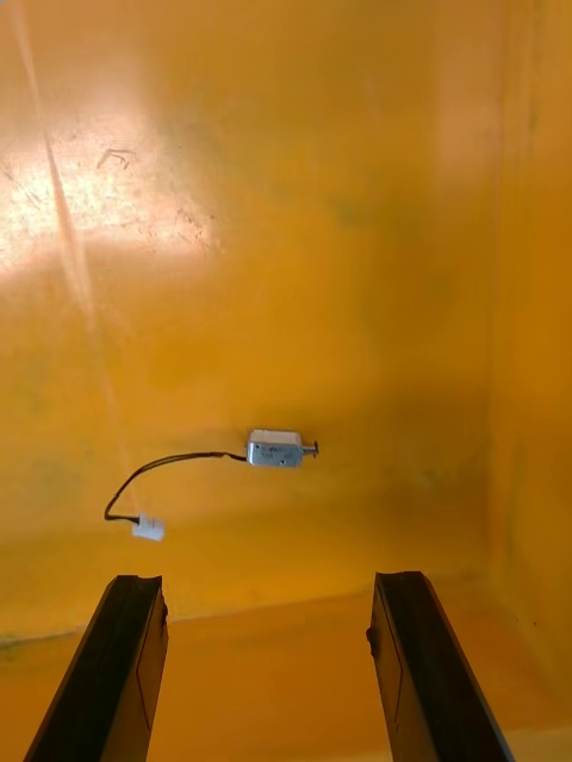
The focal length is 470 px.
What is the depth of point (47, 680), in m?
0.196
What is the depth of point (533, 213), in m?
0.152
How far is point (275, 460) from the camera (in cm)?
17.8
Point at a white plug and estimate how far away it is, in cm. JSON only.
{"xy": [145, 528], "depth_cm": 19.9}
